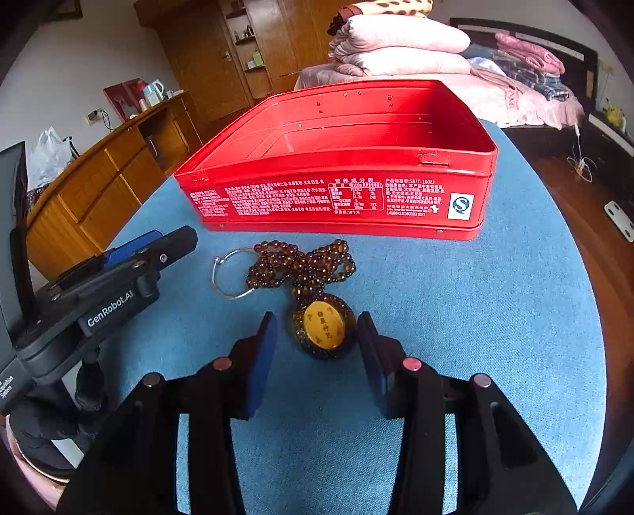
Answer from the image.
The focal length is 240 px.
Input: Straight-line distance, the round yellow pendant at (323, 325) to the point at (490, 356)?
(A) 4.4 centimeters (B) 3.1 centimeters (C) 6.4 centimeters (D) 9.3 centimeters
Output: (D) 9.3 centimeters
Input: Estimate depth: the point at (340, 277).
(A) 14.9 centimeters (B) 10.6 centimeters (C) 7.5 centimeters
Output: (A) 14.9 centimeters
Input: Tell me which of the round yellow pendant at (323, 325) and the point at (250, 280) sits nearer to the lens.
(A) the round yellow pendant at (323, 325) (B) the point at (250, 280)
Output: (A) the round yellow pendant at (323, 325)
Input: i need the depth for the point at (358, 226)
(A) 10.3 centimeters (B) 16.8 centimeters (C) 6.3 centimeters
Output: (B) 16.8 centimeters
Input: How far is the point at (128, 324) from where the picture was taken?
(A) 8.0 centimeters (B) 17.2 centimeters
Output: (B) 17.2 centimeters
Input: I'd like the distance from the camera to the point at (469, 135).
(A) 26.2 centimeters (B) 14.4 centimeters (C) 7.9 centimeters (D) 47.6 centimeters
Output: (B) 14.4 centimeters
